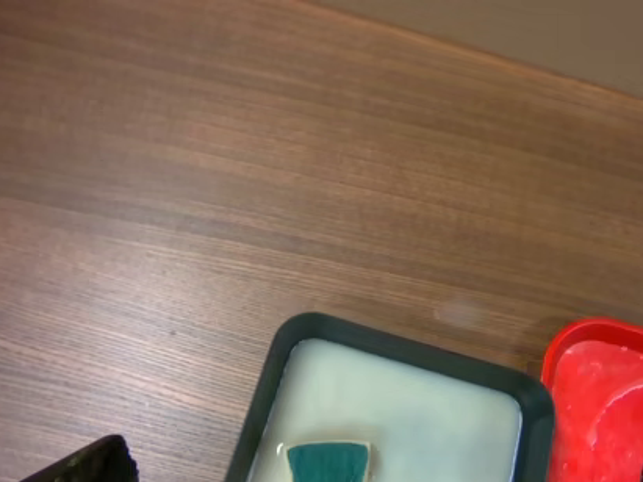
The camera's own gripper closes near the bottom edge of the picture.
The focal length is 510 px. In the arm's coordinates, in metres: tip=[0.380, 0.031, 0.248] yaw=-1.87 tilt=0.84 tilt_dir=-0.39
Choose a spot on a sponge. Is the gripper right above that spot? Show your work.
Sponge: at (329, 464)
Where the gripper would land: (349, 477)
Error right in the picture ≈ -0.012 m
Error up in the picture ≈ 0.007 m
Picture right, in the arm's axes = (cos(yaw), sin(yaw)) = (cos(-1.87), sin(-1.87)) = (-0.295, -0.956)
Picture up, in the arm's axes = (-sin(yaw), cos(yaw)) = (0.956, -0.295)
Move = error right × picture right + error up × picture up = -0.012 × (-0.295, -0.956) + 0.007 × (0.956, -0.295) = (0.010, 0.009) m
Target = tip + move = (0.380, 0.031) + (0.010, 0.009) = (0.390, 0.040) m
Distance to move = √(0.010² + 0.009²) = 0.013 m
Lined up (within 0.02 m)? 0.013 < 0.02, so yes
